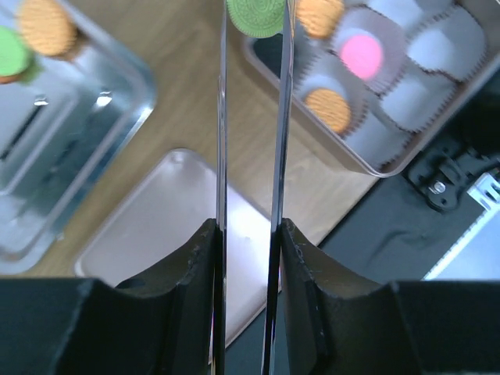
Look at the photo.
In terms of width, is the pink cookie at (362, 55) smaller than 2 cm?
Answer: no
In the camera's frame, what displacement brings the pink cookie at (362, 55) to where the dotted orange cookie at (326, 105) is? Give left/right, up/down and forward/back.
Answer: left by 3.6 cm / down by 5.2 cm / back by 0.3 cm
